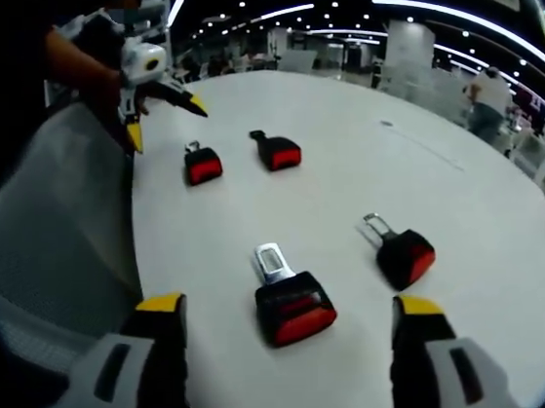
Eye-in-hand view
Looking at this photo, what's the depth of point x=135, y=190 in centimeters? Reply in plain English. About 27.6 cm.
Between point x=379, y=239 and point x=376, y=307, which is at greater depth? Reply in plain English. Point x=379, y=239 is deeper.
How far from the camera would you say point x=280, y=34 is in centimeters? Reply in plain English. It's roughly 442.1 cm from the lens.
Please compare point x=313, y=377 and point x=308, y=247 and say which is nearer to the camera. Reply in plain English. It looks like point x=313, y=377 is nearer.
